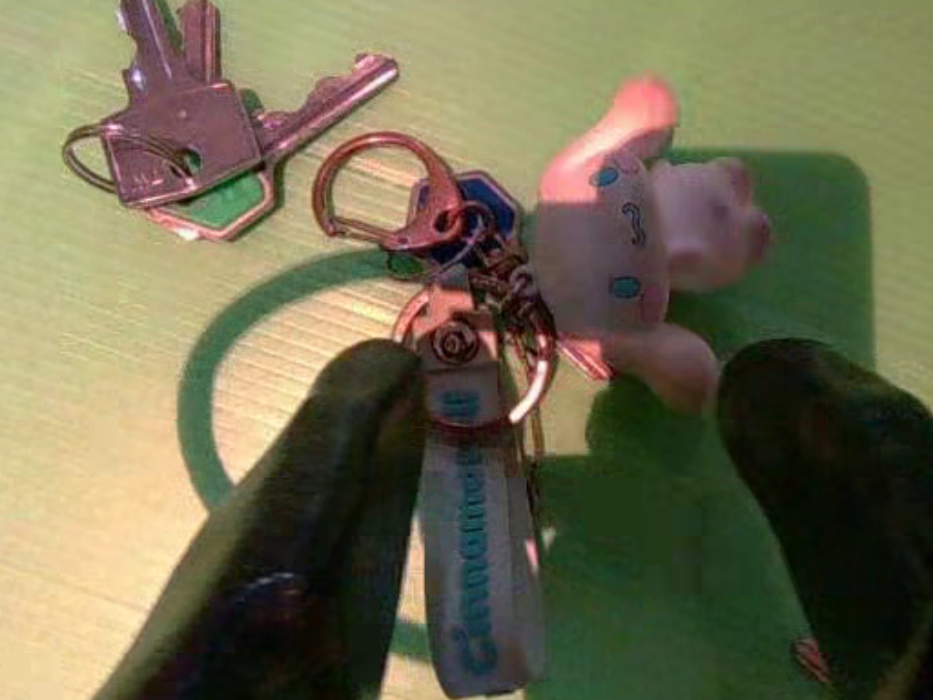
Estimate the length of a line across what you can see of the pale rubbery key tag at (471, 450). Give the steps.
Actual span ≈ 6.4 cm
Endpoints: (457, 268), (491, 693)
Span in pixels = √((491 - 457)² + (693 - 268)²) = 426 px
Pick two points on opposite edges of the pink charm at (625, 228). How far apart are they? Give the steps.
Actual span ≈ 3.5 cm
Endpoints: (542, 198), (744, 271)
Span in pixels = √((744 - 542)² + (271 - 198)²) = 215 px
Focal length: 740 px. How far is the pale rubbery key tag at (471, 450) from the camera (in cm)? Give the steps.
Depth = focal length · actual span / span in pixels = 740 · 6.4 / 426 = 11.1 cm
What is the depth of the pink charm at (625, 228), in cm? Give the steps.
Depth = focal length · actual span / span in pixels = 740 · 3.5 / 215 = 12.0 cm
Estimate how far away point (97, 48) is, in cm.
13.5
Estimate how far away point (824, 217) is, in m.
0.136
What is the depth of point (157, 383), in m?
0.128
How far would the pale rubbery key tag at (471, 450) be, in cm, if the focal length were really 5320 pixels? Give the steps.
Depth = focal length · actual span / span in pixels = 5320 · 6.4 / 426 = 79.9 cm
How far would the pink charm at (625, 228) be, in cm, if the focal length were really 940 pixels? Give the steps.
Depth = focal length · actual span / span in pixels = 940 · 3.5 / 215 = 15.3 cm
